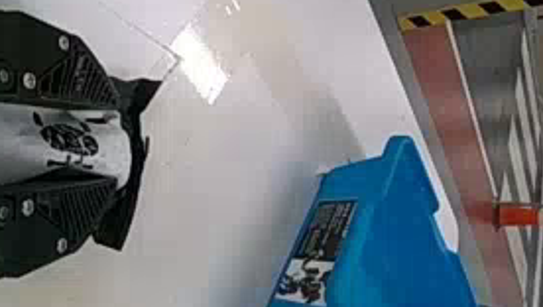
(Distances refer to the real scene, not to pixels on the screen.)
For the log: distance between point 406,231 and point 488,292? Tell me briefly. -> Around 168.2in, point to point.
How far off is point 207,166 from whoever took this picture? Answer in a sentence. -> It's 11.2in away.
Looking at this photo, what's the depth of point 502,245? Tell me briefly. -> Somewhere near 180.0in.
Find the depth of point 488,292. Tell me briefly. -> Around 160.5in.
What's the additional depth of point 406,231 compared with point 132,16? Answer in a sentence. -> Point 406,231 is 7.7in farther back.
